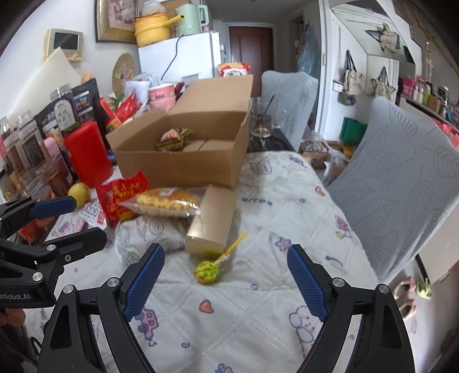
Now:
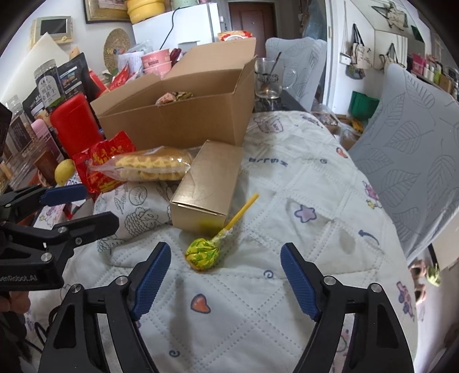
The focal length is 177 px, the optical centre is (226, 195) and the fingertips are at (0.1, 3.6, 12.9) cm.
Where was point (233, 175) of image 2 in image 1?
[230, 214]
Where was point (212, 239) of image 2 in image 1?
[215, 262]
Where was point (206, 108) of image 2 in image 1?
[210, 159]
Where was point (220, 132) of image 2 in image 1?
[220, 178]
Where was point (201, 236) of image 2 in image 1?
[206, 259]
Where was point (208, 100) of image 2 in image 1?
[212, 153]
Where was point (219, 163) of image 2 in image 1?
[220, 207]
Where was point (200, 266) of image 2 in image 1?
[206, 280]
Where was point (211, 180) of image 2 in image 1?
[214, 220]
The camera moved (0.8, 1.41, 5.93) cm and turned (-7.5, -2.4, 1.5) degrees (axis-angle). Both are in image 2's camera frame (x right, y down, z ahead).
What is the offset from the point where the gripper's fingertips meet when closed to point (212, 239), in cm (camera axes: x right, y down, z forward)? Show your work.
Match in image 1: (215, 262)
Lens distortion: small
Without the rotation = (215, 262) rotated by (7.5, 2.4, -1.5) degrees = (224, 237)
Parallax in x = 224 - 212 = 12 px
Pixels from centre = 224 - 226 = -2 px
Depth = (focal length * move right - pixels from centre * move ahead) / parallax = (177 * 0.8 - (-2) * 5.93) / 12 = (141.6 - (-11.86)) / 12 = 153.46 / 12 = 12.8 cm
Right of the camera = (x - centre x) * depth / focal length = (212 - 226) * 12.8 / 177 = -1.0 cm
Down from the camera = (y - centre y) * depth / focal length = (239 - 195) * 12.8 / 177 = 3.2 cm
From the fingertips = (right, down, depth) - fingertips = (-1.0, 3.2, 12.8) - (0.1, 3.6, 12.9) = (-1.1, -0.4, -0.1) cm
Between the fingers? yes
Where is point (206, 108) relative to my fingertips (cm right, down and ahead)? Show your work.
Match in image 1: (210, 159)
Lens distortion: too large to triangulate
Estimated depth: about 17.9 cm
Right of the camera: about -2.2 cm
Down from the camera: about -9.7 cm
From the fingertips = (right, down, depth) - fingertips = (-2.2, -9.7, 17.9) - (0.1, 3.6, 12.9) = (-2.3, -13.3, 5.0) cm
Between the fingers? no
